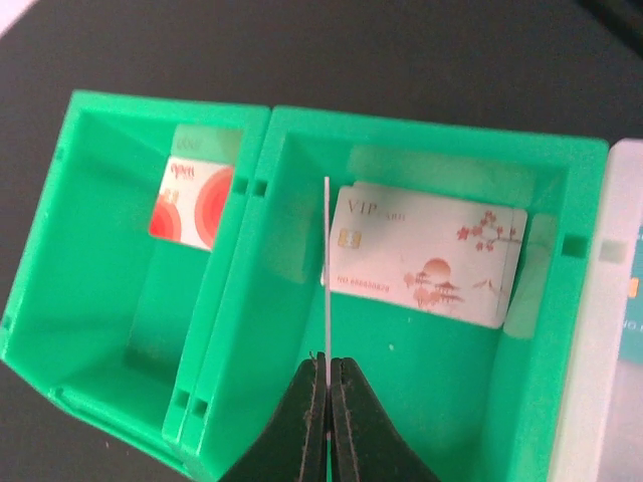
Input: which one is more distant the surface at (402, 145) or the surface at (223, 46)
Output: surface at (223, 46)
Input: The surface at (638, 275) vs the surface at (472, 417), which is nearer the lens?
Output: surface at (638, 275)
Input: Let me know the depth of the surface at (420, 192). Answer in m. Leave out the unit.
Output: 0.195
